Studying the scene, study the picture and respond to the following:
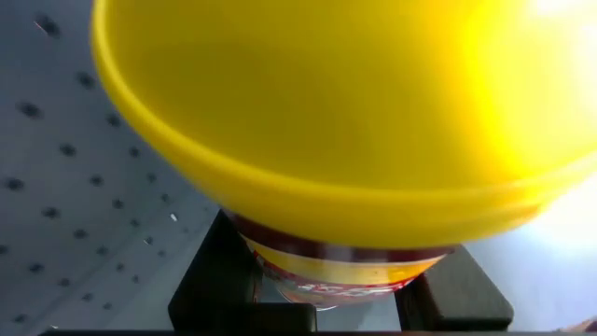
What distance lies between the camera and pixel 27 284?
173mm

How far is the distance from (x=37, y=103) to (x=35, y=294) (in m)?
0.117

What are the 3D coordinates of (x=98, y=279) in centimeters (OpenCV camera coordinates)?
(-14.3, 7.2, 20.9)

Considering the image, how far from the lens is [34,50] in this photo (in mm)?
136

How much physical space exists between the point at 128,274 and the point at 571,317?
0.320 meters

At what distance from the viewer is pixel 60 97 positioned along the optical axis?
150 millimetres

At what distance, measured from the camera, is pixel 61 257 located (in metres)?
0.182

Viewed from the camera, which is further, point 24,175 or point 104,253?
point 104,253

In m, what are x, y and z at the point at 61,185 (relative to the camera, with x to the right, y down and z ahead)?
(-0.135, 0.005, 0.167)

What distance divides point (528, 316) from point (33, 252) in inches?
12.56

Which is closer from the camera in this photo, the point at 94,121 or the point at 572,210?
the point at 94,121

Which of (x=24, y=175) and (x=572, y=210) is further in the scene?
(x=572, y=210)

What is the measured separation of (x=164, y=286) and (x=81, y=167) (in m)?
0.119

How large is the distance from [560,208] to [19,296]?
15.99 inches

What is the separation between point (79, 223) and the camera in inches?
7.21

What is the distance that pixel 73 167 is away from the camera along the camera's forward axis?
0.168 m

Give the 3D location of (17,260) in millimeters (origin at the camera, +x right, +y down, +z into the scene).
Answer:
(-157, 46, 164)

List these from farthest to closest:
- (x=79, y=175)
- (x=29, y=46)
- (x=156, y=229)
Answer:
1. (x=156, y=229)
2. (x=79, y=175)
3. (x=29, y=46)

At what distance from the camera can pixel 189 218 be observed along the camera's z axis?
0.847 feet

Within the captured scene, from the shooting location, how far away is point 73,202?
0.176 metres

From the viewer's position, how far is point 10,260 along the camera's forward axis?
0.161m

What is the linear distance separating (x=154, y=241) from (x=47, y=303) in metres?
0.072

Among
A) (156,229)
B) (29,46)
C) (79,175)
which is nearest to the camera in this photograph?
(29,46)
